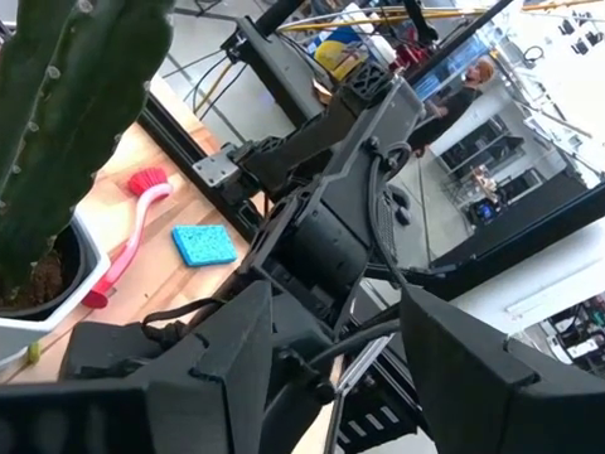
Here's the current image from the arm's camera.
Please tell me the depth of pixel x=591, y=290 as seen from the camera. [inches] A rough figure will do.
140
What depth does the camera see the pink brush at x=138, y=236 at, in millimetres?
530
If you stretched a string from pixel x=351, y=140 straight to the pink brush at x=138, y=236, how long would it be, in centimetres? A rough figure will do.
33
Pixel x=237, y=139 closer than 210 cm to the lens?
no
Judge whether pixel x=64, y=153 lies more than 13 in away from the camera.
no
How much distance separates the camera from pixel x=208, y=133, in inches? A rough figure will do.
33
